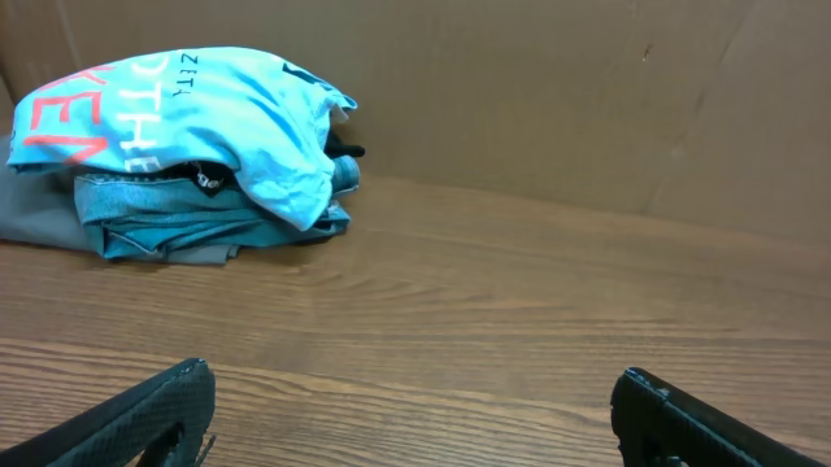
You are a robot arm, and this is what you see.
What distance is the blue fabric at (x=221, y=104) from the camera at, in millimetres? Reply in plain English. It's 348 millimeters away.
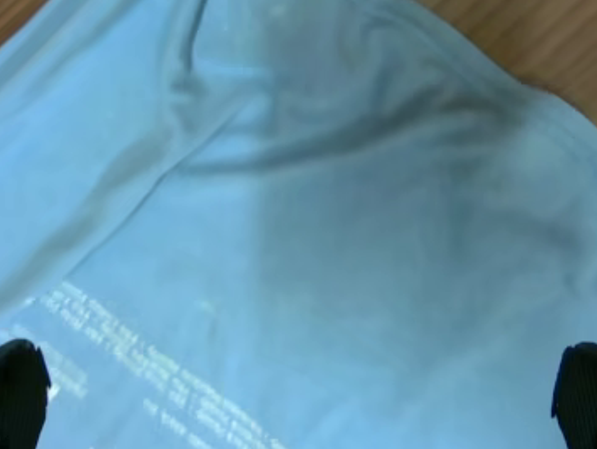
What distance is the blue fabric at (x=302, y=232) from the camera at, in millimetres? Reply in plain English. It's 290 millimeters away.
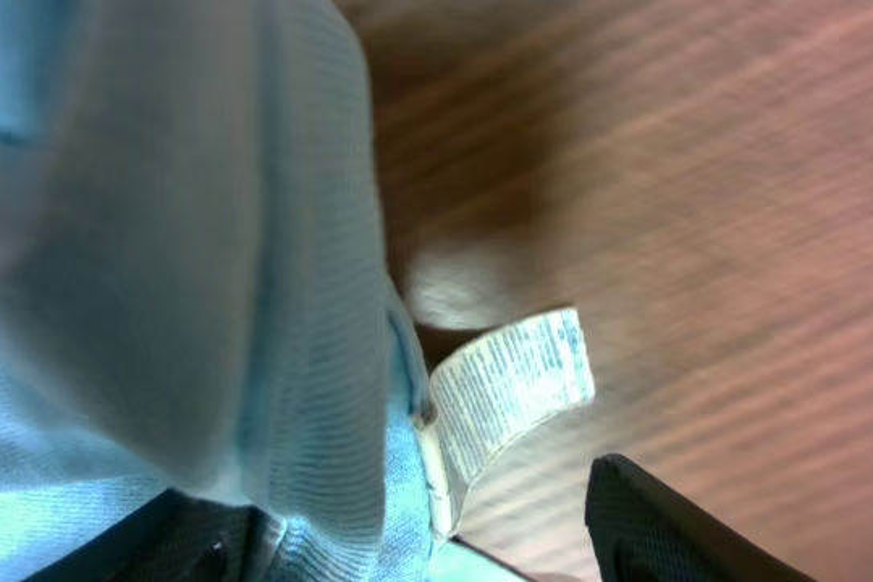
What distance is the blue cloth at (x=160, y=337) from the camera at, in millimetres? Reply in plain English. It's 82 millimeters away.
